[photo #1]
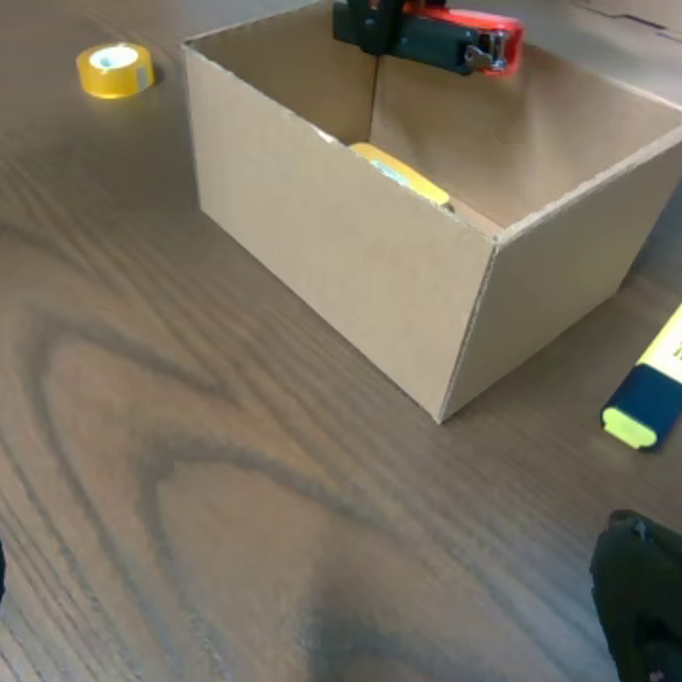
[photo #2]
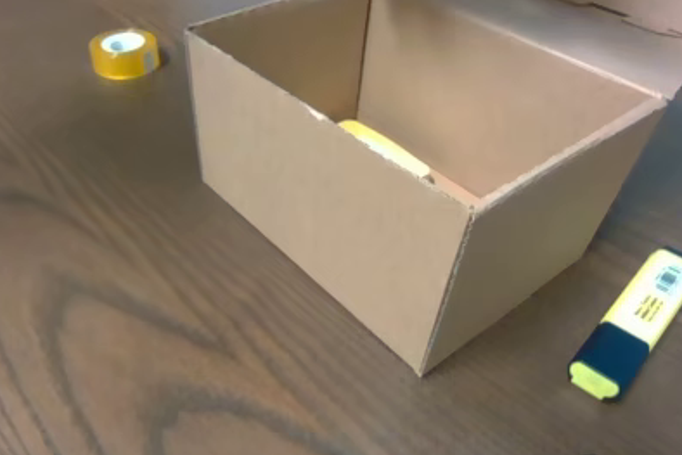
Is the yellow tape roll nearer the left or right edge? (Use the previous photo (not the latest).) left
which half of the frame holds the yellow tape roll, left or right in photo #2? left
